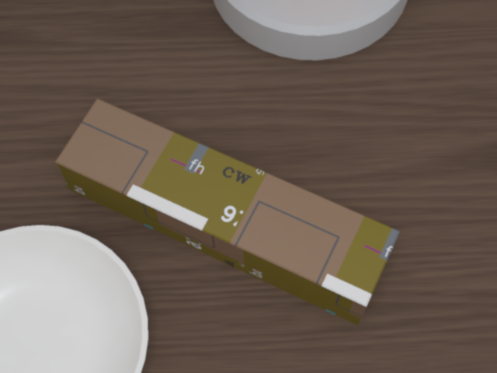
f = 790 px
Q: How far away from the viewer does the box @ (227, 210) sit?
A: 43.3 cm
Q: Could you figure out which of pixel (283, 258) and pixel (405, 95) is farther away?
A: pixel (405, 95)
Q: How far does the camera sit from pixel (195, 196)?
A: 43.7 cm
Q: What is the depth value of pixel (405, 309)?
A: 44.9 cm
